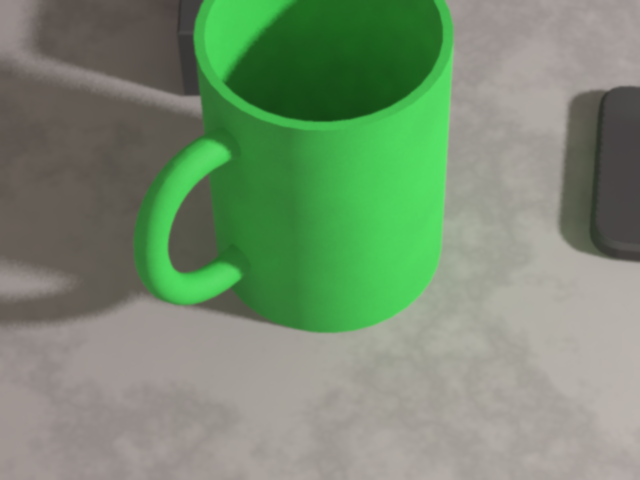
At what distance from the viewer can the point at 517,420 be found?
544 mm

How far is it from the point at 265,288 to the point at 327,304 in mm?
20

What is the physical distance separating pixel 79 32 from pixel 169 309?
0.129 m

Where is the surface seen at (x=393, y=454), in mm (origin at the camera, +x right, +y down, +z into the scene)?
(22, 65, 538)

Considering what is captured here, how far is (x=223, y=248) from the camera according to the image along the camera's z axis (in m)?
0.564

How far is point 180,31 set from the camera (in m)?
0.601

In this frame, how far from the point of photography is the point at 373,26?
55.1 cm

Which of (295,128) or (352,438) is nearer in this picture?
(295,128)

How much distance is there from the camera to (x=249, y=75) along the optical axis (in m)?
0.559

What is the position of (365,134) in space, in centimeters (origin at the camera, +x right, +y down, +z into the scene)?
(1.3, -2.9, 49.0)

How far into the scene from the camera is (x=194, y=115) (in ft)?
2.039

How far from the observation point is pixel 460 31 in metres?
0.643

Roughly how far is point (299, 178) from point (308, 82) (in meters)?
0.079

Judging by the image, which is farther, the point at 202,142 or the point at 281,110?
the point at 281,110

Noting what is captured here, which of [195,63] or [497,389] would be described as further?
[195,63]

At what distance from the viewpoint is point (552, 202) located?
0.595m

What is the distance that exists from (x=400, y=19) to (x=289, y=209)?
0.071 meters
